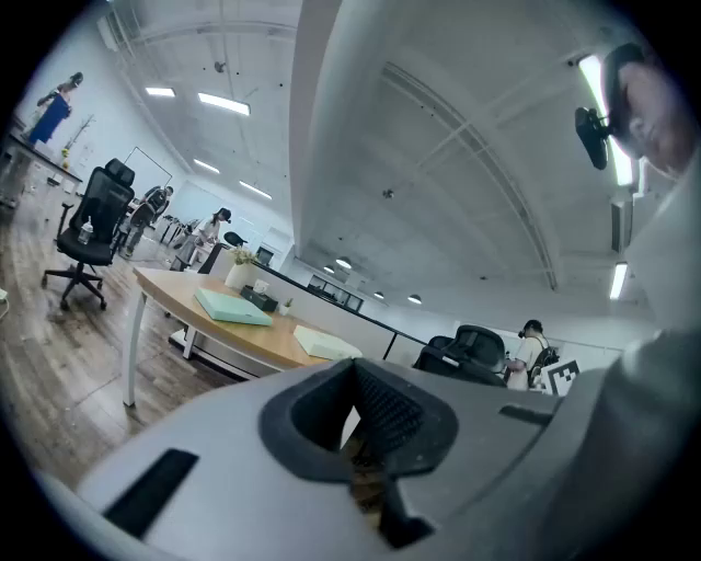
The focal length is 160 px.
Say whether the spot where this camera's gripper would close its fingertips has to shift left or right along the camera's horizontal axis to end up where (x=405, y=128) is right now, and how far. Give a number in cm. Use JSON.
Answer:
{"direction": "right", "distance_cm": 79.3}

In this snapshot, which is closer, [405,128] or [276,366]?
[276,366]

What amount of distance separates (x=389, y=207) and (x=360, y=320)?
315.7cm

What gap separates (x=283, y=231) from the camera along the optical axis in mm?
5424

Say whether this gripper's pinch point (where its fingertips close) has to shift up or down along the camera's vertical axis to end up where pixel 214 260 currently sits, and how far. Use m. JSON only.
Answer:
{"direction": "up", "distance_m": 0.204}

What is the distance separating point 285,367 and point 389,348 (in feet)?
4.205

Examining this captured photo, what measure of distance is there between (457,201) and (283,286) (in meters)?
3.296

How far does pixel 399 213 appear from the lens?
3.735 metres

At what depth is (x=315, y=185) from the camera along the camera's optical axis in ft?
8.125

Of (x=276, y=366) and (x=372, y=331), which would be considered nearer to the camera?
(x=276, y=366)

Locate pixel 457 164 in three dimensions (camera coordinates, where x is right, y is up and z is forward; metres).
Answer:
(1.660, 1.791, 2.029)

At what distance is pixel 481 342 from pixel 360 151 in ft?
10.862

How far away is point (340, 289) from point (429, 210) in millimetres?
4588

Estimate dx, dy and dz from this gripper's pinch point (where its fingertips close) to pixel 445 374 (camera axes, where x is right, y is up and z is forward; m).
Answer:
(0.431, -0.396, 0.542)

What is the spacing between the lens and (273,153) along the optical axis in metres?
3.263

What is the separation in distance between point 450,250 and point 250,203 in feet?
21.407

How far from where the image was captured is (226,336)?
48.0cm

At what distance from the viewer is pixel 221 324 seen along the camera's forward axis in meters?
0.495

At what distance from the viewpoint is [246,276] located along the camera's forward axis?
119.1cm

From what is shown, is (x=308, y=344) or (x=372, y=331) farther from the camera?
(x=372, y=331)

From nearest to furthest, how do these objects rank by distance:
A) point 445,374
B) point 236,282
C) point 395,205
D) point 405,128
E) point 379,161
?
point 445,374, point 236,282, point 405,128, point 379,161, point 395,205

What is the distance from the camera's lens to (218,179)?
4.278 m

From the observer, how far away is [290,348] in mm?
648

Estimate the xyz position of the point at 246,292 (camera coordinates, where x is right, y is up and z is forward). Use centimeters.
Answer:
(-71.8, -9.2, 102.4)

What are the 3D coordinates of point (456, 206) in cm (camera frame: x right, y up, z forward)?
(206.0, 142.4, 278.9)

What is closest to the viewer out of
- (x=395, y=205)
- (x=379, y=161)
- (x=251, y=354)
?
(x=251, y=354)

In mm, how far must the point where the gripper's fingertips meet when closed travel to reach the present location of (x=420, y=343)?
1914
